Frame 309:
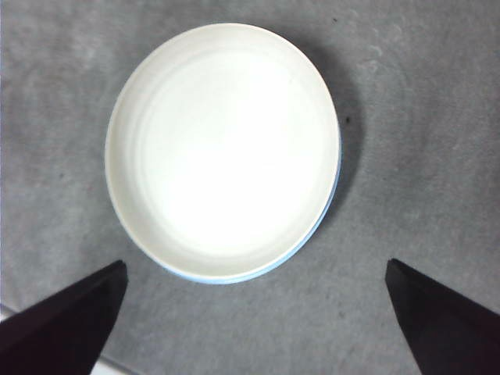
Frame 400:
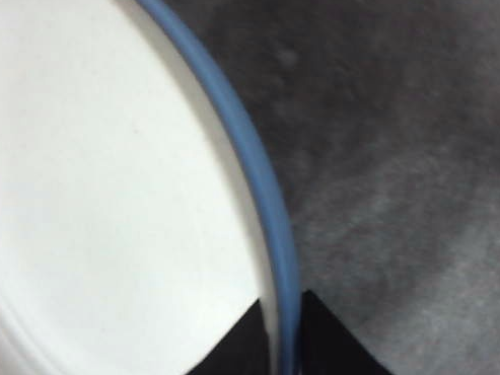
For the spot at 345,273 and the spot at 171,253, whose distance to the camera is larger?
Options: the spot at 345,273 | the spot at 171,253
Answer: the spot at 345,273
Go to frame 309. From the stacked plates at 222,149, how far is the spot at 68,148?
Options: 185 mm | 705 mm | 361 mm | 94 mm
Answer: 185 mm
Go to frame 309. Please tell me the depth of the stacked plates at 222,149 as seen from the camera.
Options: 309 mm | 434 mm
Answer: 309 mm
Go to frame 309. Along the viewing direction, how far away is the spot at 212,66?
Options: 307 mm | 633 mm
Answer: 307 mm
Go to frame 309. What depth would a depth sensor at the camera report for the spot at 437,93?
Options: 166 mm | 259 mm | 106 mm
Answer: 259 mm
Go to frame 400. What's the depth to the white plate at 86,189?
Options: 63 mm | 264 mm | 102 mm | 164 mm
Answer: 164 mm
